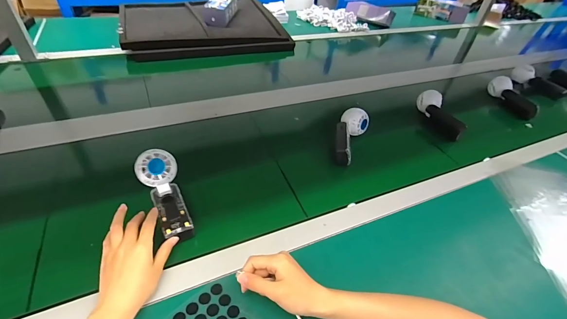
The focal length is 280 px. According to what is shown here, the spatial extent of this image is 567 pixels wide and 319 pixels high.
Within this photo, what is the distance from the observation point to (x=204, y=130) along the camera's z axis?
2.453 ft

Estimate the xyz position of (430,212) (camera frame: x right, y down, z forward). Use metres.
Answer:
(0.264, 0.096, 0.509)

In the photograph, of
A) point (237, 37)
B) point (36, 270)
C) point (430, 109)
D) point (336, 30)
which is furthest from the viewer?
point (336, 30)

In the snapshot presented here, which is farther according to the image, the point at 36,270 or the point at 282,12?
the point at 282,12

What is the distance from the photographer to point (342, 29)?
4.112ft

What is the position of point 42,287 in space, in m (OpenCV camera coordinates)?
(-0.333, 0.177, 0.390)

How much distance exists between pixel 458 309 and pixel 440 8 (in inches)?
66.76

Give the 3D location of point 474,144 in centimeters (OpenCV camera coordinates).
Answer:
(70.6, -5.5, 104.3)

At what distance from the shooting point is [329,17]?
1.298 m

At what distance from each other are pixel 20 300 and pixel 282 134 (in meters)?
0.566

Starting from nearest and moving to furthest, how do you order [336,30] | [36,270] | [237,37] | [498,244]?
[36,270] → [498,244] → [237,37] → [336,30]

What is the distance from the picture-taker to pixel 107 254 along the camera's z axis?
381mm

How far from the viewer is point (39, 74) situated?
0.868 meters

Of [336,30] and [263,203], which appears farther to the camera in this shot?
[336,30]

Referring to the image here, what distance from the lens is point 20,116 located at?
88.7 cm

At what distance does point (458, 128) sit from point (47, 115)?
1.250 metres

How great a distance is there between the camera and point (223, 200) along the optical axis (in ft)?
1.782

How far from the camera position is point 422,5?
5.220ft

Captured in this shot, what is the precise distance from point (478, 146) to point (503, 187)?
497 millimetres

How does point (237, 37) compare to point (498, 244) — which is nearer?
point (498, 244)

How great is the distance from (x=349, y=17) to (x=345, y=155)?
0.952 metres

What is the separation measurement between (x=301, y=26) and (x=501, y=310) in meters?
1.212

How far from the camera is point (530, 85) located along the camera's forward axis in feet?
3.427
